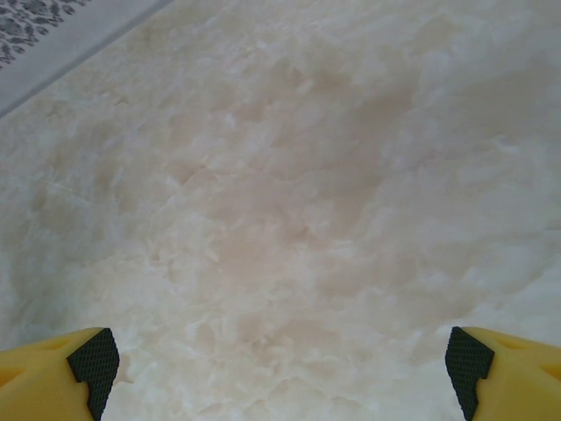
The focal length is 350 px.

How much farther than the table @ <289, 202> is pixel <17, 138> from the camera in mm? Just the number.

261

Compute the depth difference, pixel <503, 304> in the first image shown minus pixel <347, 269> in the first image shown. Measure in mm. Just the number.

-47

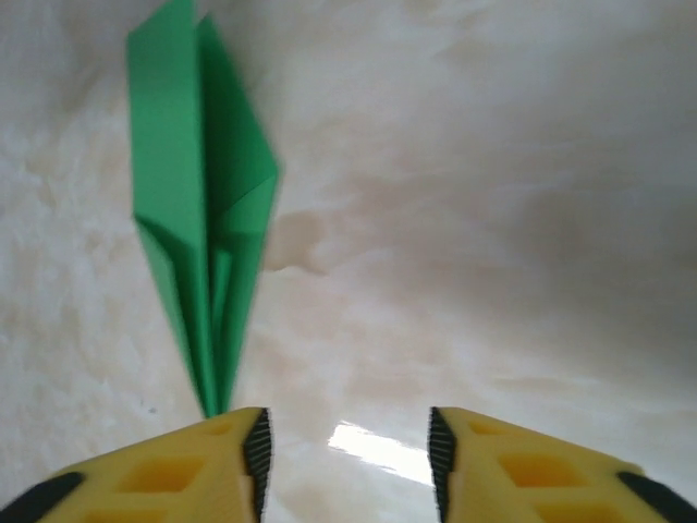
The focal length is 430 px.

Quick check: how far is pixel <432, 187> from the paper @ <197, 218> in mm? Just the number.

95

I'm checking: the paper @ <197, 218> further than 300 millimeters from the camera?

no

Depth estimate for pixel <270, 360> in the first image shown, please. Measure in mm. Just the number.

251

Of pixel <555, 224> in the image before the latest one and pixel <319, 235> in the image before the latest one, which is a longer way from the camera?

pixel <319, 235> in the image before the latest one

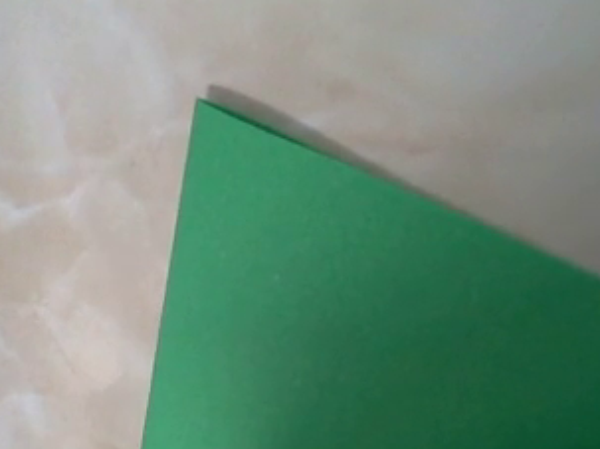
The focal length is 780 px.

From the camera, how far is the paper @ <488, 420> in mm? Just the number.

65

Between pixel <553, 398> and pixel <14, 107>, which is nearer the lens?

pixel <553, 398>

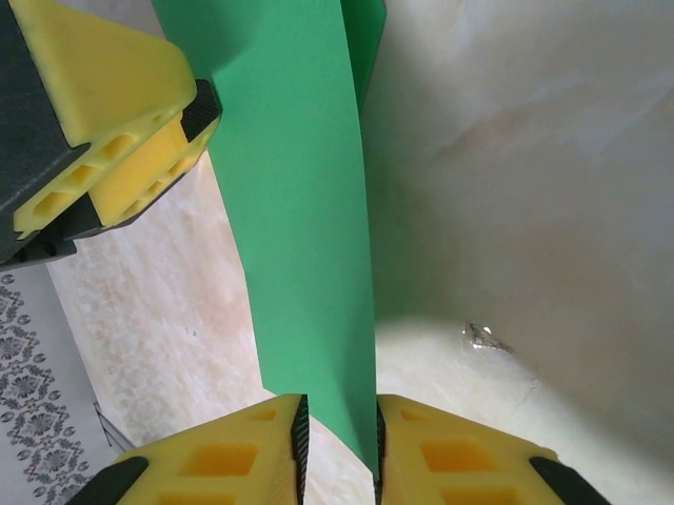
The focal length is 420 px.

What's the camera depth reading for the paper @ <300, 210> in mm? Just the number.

125

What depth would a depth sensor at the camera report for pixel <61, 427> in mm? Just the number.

595

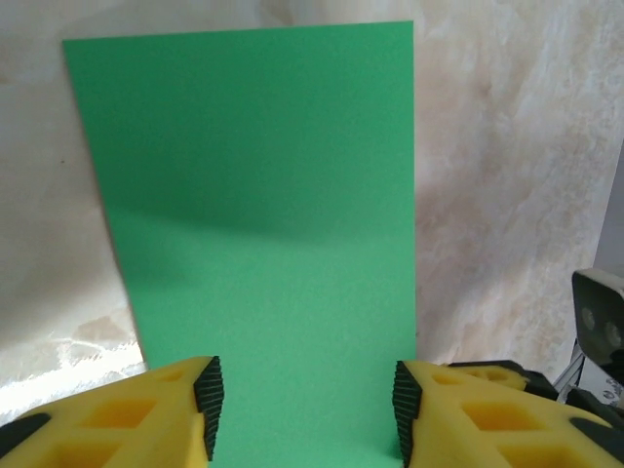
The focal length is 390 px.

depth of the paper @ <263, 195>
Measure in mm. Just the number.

118

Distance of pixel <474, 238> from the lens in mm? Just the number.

261

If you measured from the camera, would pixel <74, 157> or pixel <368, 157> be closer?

pixel <74, 157>

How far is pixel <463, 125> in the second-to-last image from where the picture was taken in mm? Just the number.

87

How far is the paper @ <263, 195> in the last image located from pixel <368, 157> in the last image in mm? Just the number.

35

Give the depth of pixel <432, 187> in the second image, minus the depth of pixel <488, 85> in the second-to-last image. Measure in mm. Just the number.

77

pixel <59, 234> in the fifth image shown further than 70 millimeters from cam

yes

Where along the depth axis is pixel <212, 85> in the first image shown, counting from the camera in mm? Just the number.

358

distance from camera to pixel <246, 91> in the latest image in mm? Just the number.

108

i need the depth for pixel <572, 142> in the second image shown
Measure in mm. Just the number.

136

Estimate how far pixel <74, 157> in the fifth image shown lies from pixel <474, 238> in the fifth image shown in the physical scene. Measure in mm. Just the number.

239

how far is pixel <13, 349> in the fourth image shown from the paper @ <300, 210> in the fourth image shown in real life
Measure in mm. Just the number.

625

